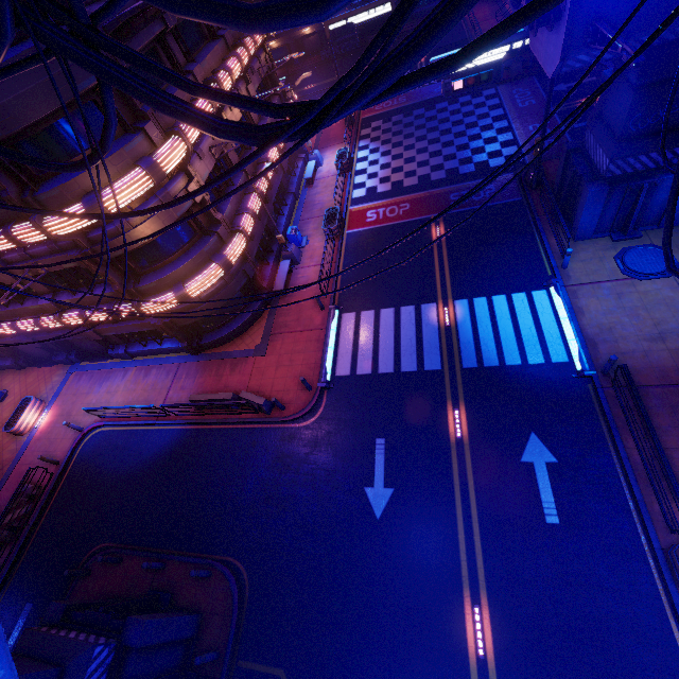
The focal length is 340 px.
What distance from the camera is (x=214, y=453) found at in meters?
15.8

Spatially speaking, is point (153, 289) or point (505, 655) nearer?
point (505, 655)

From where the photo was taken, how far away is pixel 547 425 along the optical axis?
40.3 ft

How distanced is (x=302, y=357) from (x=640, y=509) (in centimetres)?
1361

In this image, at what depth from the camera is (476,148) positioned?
76.4 feet

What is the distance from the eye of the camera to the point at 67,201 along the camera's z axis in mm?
12094

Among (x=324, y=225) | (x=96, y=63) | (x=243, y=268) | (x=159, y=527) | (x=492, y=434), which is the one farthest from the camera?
(x=324, y=225)

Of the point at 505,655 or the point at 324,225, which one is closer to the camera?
the point at 505,655

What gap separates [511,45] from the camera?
48.0 feet

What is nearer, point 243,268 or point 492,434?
point 492,434

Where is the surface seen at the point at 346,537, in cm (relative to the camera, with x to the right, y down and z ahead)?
(25, 711, 1220)

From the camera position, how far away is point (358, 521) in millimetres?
12383

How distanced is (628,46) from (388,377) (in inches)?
486

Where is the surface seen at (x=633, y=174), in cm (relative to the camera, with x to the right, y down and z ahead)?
(1211, -678, 1396)

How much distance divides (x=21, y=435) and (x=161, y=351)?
9.52 metres

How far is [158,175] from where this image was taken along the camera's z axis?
1253cm

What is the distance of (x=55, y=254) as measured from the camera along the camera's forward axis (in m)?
14.4

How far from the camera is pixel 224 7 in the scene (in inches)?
110

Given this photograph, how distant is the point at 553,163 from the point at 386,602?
23.4 metres

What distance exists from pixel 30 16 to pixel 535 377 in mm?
15347

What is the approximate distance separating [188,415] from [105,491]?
16.8 feet

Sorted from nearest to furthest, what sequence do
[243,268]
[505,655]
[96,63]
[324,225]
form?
[96,63]
[505,655]
[243,268]
[324,225]

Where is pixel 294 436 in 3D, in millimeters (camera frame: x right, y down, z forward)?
(-2003, 4311, 15078)
